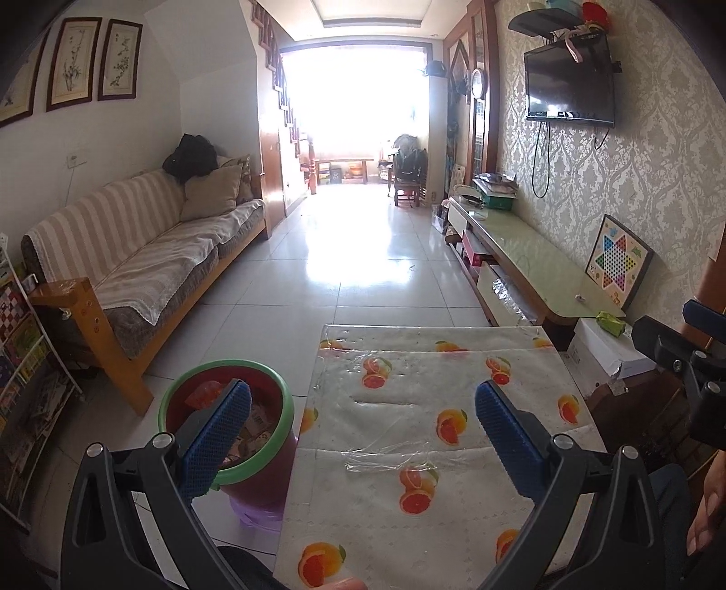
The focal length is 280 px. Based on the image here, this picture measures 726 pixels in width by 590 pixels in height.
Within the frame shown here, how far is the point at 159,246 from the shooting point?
1.318 m

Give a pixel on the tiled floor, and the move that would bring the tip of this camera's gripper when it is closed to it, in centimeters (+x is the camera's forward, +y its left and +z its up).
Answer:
(363, 254), offset (190.9, 0.0, 41.0)

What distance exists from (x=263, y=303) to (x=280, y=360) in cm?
49.3

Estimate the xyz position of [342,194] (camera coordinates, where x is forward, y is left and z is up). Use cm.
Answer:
(385.2, 30.6, 163.4)

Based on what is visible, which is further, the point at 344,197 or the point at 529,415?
the point at 344,197

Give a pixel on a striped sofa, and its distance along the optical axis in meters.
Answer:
[150, 254], 1.218 meters

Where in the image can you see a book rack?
[23, 363]

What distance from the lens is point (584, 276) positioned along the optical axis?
37.18 inches

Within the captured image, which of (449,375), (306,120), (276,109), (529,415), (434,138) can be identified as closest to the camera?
(529,415)

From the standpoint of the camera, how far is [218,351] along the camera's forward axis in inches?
46.08

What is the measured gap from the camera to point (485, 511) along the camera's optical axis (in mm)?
279

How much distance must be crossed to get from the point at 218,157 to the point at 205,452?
2.525m

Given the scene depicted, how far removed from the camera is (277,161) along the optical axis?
2471 millimetres

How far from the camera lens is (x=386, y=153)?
14.517 feet

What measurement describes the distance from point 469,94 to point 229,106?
218.1cm

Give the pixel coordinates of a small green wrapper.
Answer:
[610, 322]

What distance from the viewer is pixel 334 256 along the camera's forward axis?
6.581 ft

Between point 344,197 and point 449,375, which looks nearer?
point 449,375

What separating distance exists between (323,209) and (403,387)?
3028 millimetres

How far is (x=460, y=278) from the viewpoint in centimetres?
174.9

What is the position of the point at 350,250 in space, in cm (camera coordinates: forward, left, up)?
(209.3, 10.0, 41.7)

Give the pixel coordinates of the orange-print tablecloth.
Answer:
[409,400]
